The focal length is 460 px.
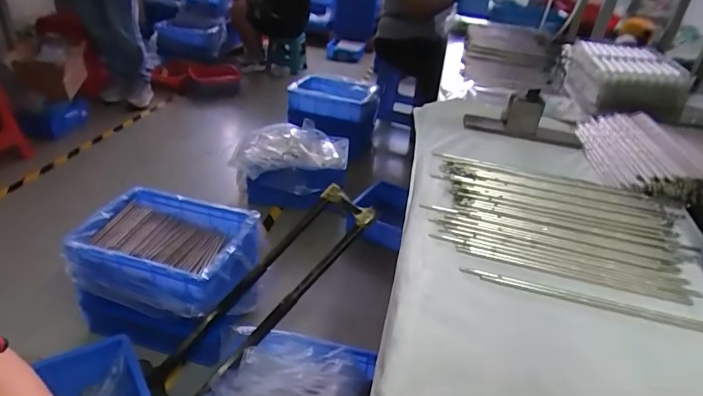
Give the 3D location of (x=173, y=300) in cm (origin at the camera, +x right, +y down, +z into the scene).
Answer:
(-41.9, 24.2, 107.6)

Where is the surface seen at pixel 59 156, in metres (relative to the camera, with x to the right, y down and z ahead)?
(-1.221, -0.176, 1.907)

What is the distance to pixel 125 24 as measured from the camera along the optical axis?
1.976 m

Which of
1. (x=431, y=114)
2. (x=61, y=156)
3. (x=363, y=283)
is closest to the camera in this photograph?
(x=431, y=114)

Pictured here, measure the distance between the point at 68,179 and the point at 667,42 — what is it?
7.545ft

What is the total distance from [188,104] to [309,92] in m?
0.742

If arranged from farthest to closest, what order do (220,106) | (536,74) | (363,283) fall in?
1. (220,106)
2. (363,283)
3. (536,74)

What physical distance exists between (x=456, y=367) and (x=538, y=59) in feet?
3.383

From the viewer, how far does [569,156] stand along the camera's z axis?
78.3 centimetres

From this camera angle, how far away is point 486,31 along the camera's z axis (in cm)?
138.7

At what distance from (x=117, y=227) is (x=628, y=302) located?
1.186 meters

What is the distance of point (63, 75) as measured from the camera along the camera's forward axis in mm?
1739

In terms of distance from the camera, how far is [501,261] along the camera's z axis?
0.518m

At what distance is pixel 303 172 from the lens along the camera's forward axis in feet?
5.696

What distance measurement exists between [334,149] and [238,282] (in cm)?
79.2

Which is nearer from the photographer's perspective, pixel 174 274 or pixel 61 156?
pixel 174 274

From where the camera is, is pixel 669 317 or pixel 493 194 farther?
pixel 493 194

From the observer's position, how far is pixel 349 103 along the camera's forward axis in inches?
79.21

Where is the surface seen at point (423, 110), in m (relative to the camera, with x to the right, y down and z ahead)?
(0.138, -0.167, 0.870)

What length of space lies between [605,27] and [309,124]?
107.8 centimetres

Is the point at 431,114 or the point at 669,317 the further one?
the point at 431,114

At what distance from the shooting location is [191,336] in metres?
1.155

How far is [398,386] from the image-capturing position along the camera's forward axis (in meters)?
0.362
